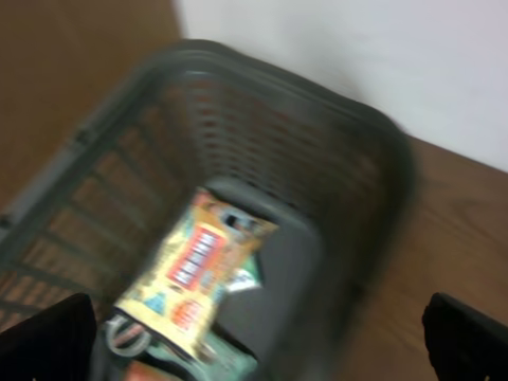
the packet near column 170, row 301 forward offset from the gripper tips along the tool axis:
27.0 centimeters.
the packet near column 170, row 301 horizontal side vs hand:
Left.
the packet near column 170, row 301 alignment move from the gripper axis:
Left by 11.2 centimeters, down by 25.6 centimeters.
